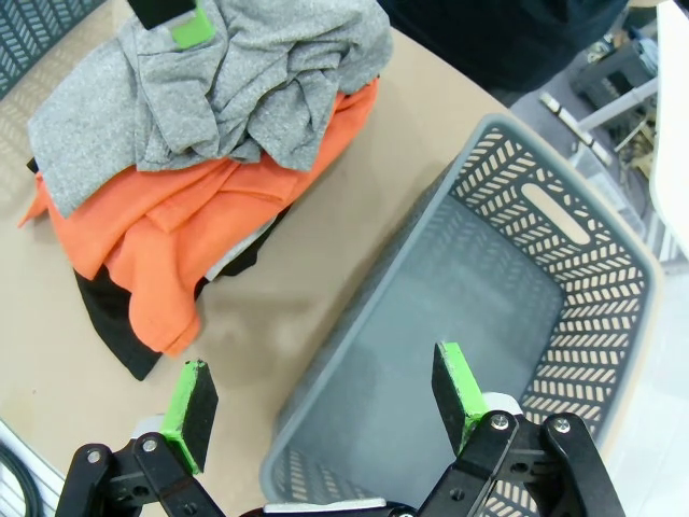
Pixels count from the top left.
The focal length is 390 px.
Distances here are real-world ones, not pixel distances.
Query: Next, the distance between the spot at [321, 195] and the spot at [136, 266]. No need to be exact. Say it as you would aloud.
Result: Eighteen centimetres
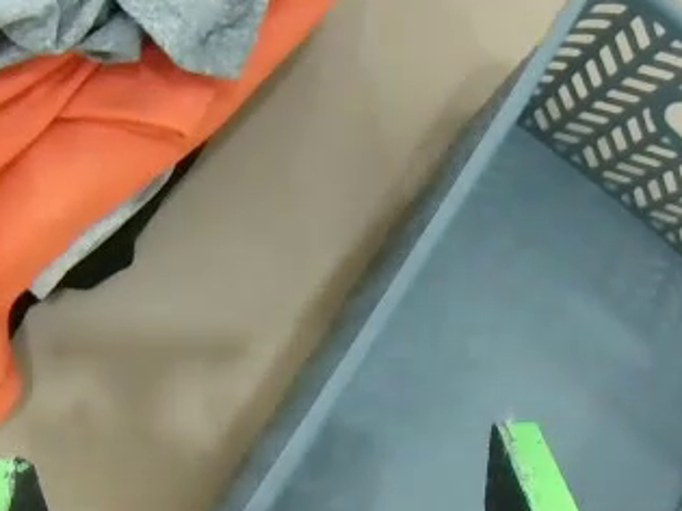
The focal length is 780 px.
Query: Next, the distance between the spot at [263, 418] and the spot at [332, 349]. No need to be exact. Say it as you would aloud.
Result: Eight centimetres
